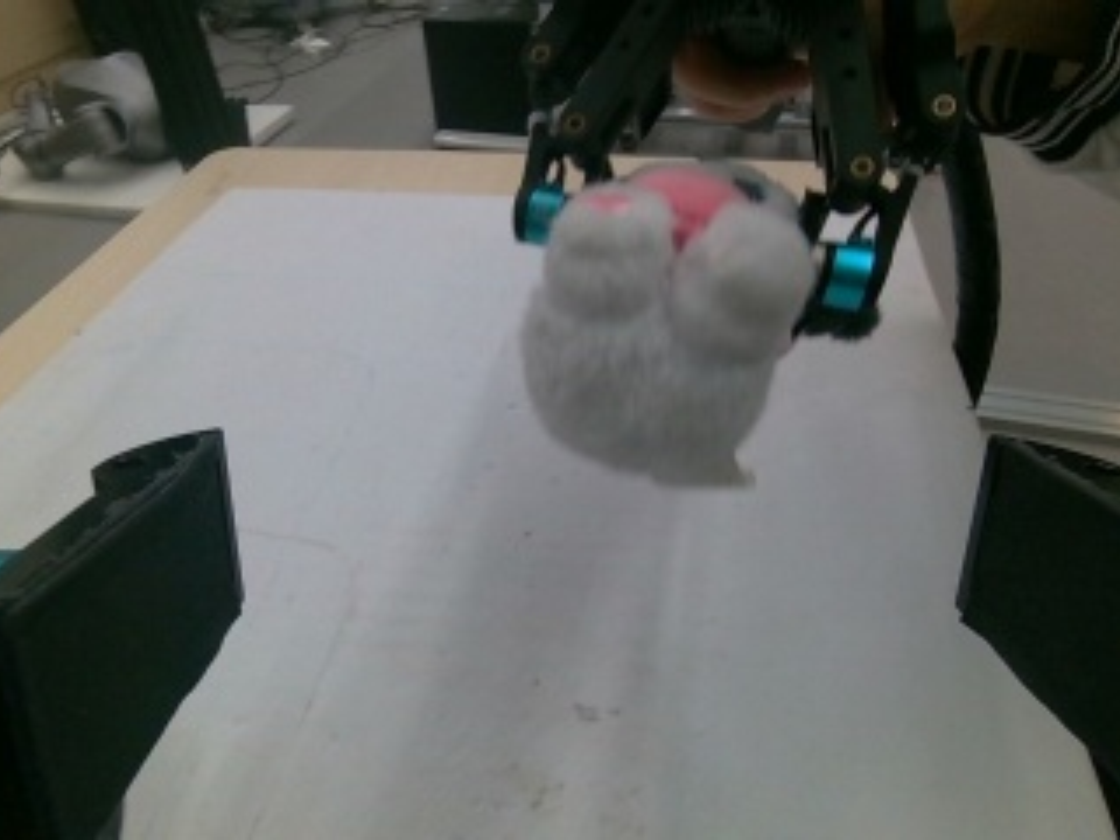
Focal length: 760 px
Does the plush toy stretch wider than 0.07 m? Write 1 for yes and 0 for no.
0
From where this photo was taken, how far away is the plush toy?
The depth is 0.129 m.
